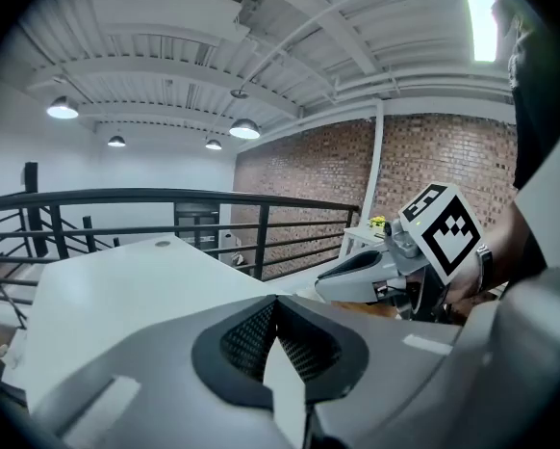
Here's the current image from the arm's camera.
1. What depth does the camera see the point at (241,214) at? Measure in cm. A rough figure will do. Leave out the unit.
547
2. What depth does the camera see the point at (343,157) at? Measure in cm. A rough figure will do. Leave out the unit.
226
3. What depth does the camera see the point at (322,99) at? Measure in cm. A rough figure will do. Leave out the unit.
247
4. What depth does the camera see the point at (366,206) at? Measure in cm. A rough figure will do. Leave out the unit.
186
5. What depth does the camera see the point at (370,123) at? Measure in cm. A rough figure will do. Leave out the unit.
182
6. What depth does the camera see the point at (294,199) at? Measure in cm. A rough figure will do. Leave out the unit.
126
7. The point at (372,222) closer than 60 cm to the lens? True or false?
false
8. Can you estimate how far the point at (370,123) is from the point at (322,99)? Measure in cm. A rough figure will do. Leave out the unit.
134
